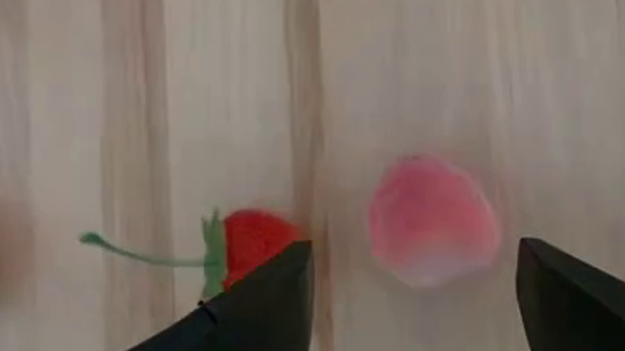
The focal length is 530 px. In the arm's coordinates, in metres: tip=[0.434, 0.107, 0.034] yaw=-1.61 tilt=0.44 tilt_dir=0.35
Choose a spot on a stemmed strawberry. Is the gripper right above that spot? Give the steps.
Stemmed strawberry: at (250, 242)
Spot straight below the gripper: (423, 247)
Error right in the image ≈ -0.046 m
Error up in the image ≈ 0.000 m
Image right, in the arm's axes = (cos(yaw), sin(yaw)) = (cos(-1.61), sin(-1.61)) = (-0.039, -0.999)
Image up, in the arm's axes = (-sin(yaw), cos(yaw)) = (0.999, -0.039)
Move = error right · image right + error up · image up = -0.046 · (-0.039, -0.999) + 0.000 · (0.999, -0.039) = (0.002, 0.046) m
Target = tip + move = (0.434, 0.107) + (0.002, 0.046) = (0.436, 0.153) m
Distance to move = √(0.002² + 0.046²) = 0.046 m
Lined up (within 0.02 m)? 0.046 ≥ 0.02, so no
